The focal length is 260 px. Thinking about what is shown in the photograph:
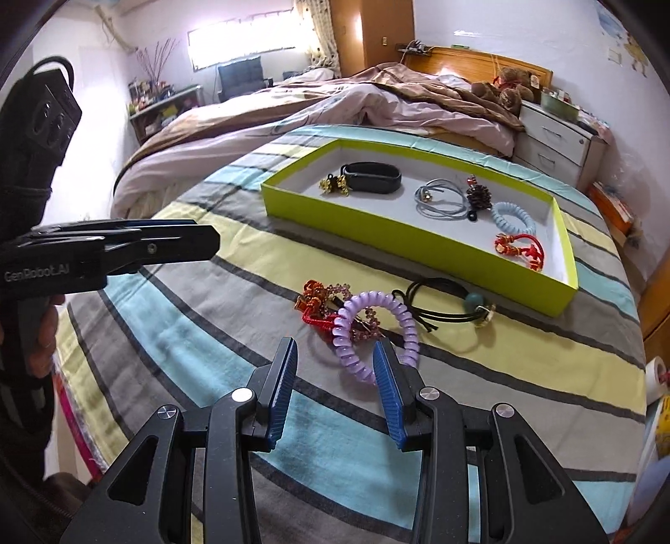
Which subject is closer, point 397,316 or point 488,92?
point 397,316

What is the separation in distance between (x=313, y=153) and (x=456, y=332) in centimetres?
24.3

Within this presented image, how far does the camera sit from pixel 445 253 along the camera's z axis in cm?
16.4

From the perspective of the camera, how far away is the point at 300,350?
15.0 centimetres

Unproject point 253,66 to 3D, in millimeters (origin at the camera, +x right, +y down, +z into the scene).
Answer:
(-794, -2136, 1802)

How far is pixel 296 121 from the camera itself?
0.62 m

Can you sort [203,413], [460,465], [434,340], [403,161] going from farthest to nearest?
[403,161] > [434,340] > [203,413] > [460,465]

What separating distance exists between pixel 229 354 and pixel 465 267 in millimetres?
167

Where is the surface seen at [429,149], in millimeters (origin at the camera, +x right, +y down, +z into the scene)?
(148, -204, 341)

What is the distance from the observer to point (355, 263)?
0.19 meters

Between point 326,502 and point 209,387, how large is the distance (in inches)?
3.72

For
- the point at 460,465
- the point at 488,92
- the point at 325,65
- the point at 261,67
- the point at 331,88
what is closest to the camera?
the point at 460,465

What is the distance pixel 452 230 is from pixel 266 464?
221mm

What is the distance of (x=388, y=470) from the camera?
98mm

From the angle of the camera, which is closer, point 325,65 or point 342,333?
point 342,333

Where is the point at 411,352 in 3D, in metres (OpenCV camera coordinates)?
(0.044, 0.040, 0.137)

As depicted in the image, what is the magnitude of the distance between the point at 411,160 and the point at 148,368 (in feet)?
1.08

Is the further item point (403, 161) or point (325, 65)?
point (325, 65)

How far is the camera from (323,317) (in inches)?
6.18

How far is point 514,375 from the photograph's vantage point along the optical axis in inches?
4.78

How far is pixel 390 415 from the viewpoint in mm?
79

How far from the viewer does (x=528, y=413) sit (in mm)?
103

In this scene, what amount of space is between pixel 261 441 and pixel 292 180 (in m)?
0.25
